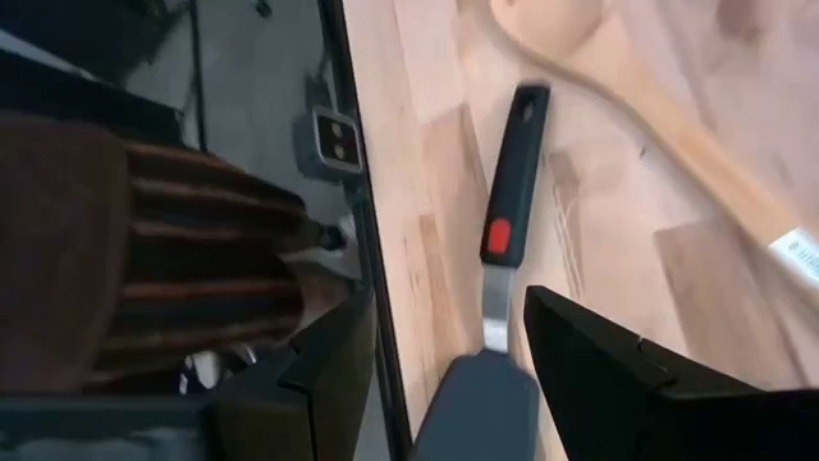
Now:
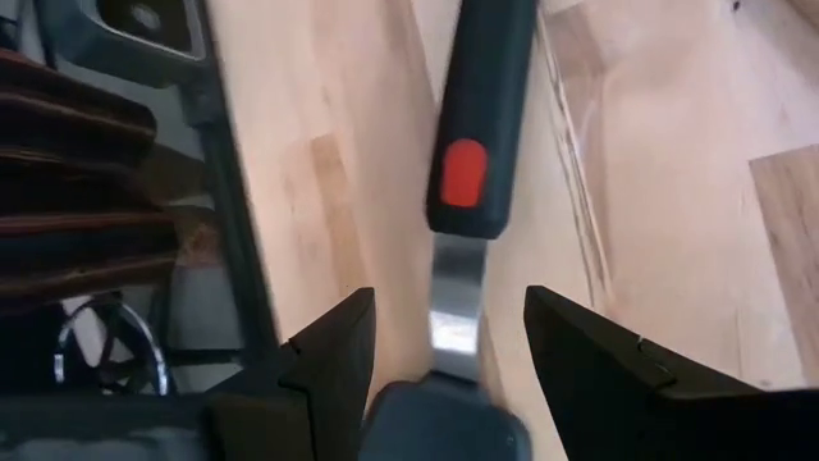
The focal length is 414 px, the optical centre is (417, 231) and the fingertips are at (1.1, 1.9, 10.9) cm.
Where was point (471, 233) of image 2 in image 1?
[502, 264]
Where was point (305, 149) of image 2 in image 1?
[415, 221]
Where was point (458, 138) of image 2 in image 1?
[497, 217]
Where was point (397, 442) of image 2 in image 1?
[461, 391]
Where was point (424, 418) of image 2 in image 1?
[477, 376]
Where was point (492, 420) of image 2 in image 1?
[516, 377]
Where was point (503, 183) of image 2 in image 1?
[519, 240]
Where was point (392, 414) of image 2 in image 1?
[458, 375]
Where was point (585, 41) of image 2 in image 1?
[568, 168]
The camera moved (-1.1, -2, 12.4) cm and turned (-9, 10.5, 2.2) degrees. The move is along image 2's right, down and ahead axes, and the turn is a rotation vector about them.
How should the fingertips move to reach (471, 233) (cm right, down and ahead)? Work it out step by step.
In image 1: (502, 264)
Lens distortion: small
With the camera's turn undone = (502, 264) rotated by (9, -10.5, -2.2) degrees = (425, 197)
Disparity in x = 425 − 471 = -46 px
Pixels from centre = 425 − 417 = 8 px
Depth = (focal length × move right − pixels from centre × move ahead) / disparity = (414 × (-1.1) − 8 × 12.4) / (-46) = (-455.4 − 99.2) / (-46) = -554.6 / (-46) = 12.1 cm
Right of the camera = (x − centre x) × depth / focal length = (471 − 417) × 12.1 / 414 = 1.6 cm
Down from the camera = (y − centre y) × depth / focal length = (233 − 231) × 12.1 / 414 = 0.1 cm
Offset = (right, down, depth) − fingertips = (1.6, 0.1, 12.1) − (1.1, 1.9, 10.9) = (0.5, -1.8, 1.2) cm
Between the fingers? no
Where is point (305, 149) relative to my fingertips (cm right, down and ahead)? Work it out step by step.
In image 1: (415, 221)
Lens distortion: small
With the camera's turn undone = (415, 221) rotated by (9, -10.5, -2.2) degrees = (336, 156)
Disparity in x = 336 − 305 = 31 px
Pixels from centre = 336 − 417 = -81 px
Depth = (focal length × move right − pixels from centre × move ahead) / disparity = (414 × (-1.1) − (-81) × 12.4) / 31 = (-455.4 − (-1004.4)) / 31 = 549 / 31 = 17.7 cm
Right of the camera = (x − centre x) × depth / focal length = (305 − 417) × 17.7 / 414 = -4.8 cm
Down from the camera = (y − centre y) × depth / focal length = (149 − 231) × 17.7 / 414 = -3.5 cm
Offset = (right, down, depth) − fingertips = (-4.8, -3.5, 17.7) − (1.1, 1.9, 10.9) = (-5.9, -5.4, 6.8) cm
Between the fingers? no
